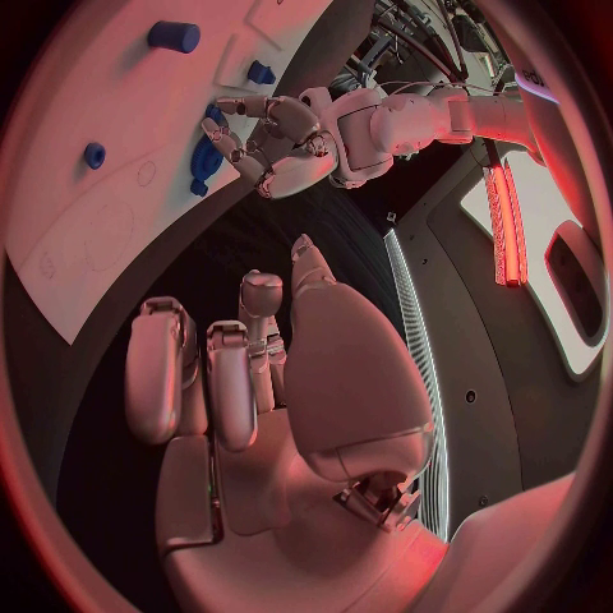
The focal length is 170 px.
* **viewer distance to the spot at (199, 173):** 18.6 centimeters
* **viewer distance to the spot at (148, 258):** 19.3 centimeters
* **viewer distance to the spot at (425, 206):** 223.7 centimeters
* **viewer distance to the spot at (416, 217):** 231.5 centimeters
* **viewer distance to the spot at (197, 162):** 17.0 centimeters
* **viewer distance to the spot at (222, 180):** 28.8 centimeters
